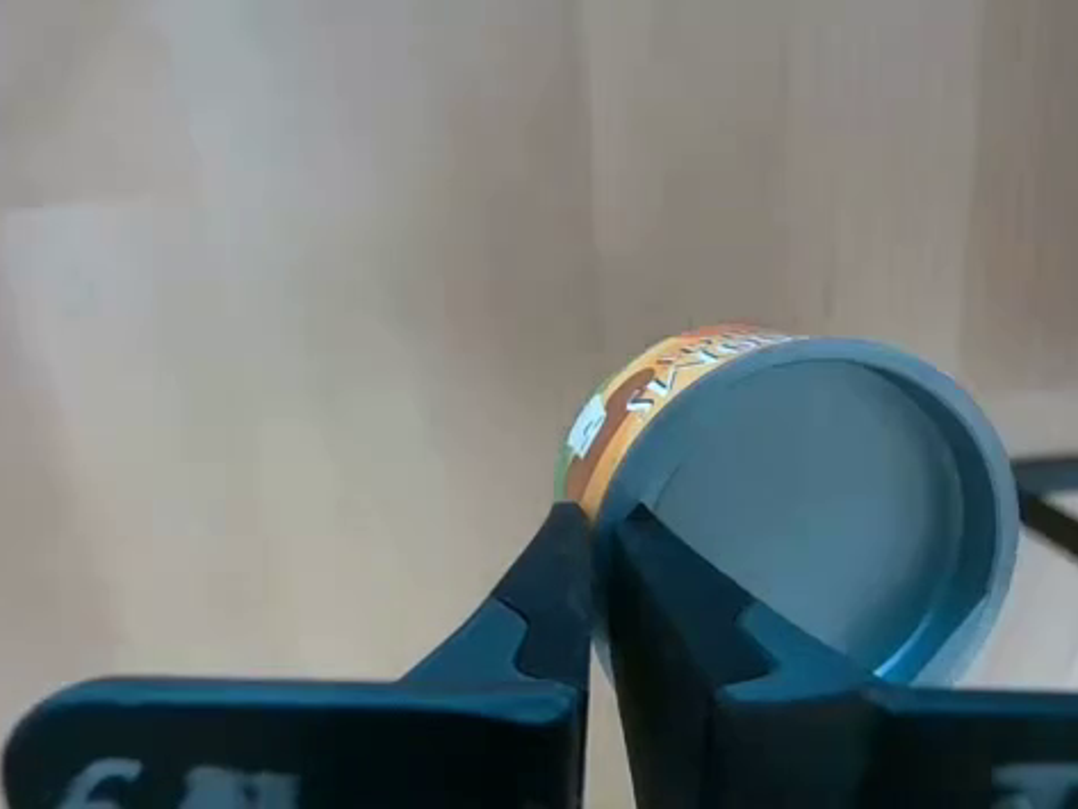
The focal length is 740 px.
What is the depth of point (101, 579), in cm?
19.6
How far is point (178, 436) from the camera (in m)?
0.186
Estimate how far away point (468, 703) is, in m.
0.035
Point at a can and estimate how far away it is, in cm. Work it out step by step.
Pixel: (814, 456)
Endpoints: (604, 385), (1010, 567)
Span in the image = √((1010 - 604)² + (567 - 385)²) = 445 px
Real span ≈ 7.4 cm
Depth = focal length × real span / span in the image = 740 × 7.4 / 445 = 12.3 cm
